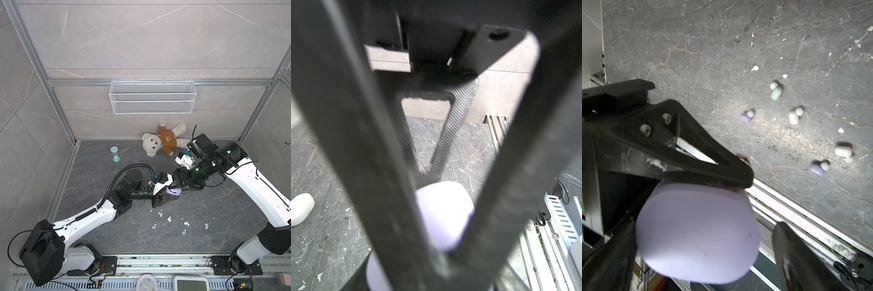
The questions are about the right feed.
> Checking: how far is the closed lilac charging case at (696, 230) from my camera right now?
About 3.3 inches
